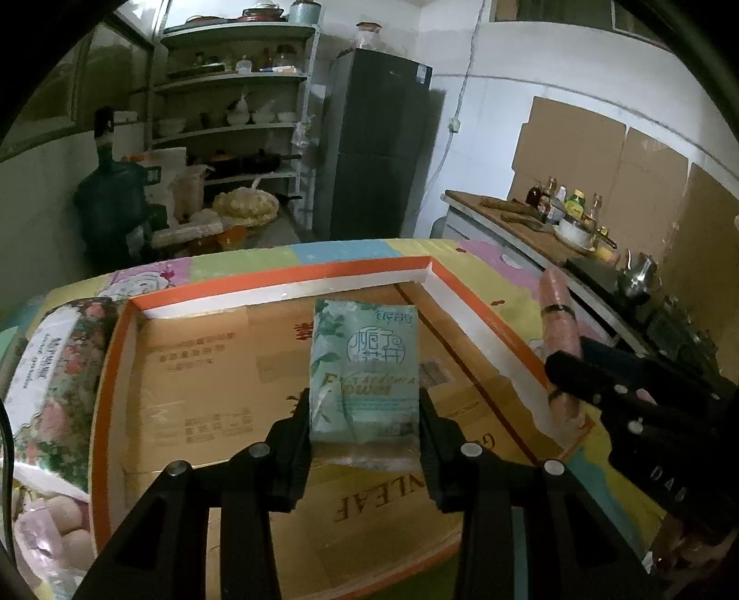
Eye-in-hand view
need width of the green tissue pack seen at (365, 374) 4.0 cm
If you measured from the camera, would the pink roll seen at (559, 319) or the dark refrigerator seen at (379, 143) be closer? the pink roll
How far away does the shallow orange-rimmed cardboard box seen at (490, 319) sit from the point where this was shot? 23.2 cm
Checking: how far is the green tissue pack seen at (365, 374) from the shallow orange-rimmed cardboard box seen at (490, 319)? 16.9 cm
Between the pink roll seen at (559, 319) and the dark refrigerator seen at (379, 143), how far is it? 180.7 cm
